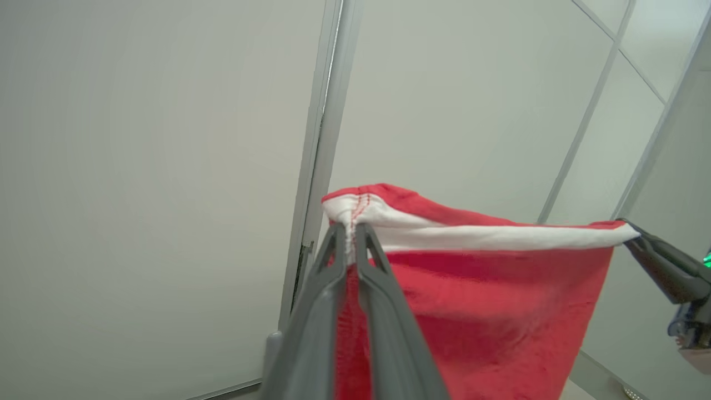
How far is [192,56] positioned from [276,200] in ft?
0.94

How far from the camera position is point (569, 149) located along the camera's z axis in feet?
3.00

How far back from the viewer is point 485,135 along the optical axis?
729mm

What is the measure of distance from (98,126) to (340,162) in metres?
0.42

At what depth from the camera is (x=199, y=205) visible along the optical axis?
0.49 meters

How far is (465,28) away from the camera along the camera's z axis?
0.65 m

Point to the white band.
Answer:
(488, 236)

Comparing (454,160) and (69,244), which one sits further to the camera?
(454,160)

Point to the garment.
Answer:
(488, 311)

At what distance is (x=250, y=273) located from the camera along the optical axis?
608 mm

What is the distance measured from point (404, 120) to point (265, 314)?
1.946 ft

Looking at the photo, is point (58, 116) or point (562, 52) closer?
point (58, 116)

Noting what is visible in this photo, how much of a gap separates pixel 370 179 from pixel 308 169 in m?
0.16

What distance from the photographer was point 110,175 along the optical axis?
40.6 cm

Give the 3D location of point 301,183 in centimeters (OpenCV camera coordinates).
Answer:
(-11.8, -6.7, 59.6)

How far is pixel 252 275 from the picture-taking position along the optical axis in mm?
613

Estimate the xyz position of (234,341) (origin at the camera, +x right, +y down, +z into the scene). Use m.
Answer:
(-0.296, 0.310, 0.656)

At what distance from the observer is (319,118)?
55.9 centimetres

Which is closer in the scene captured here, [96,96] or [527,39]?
[96,96]
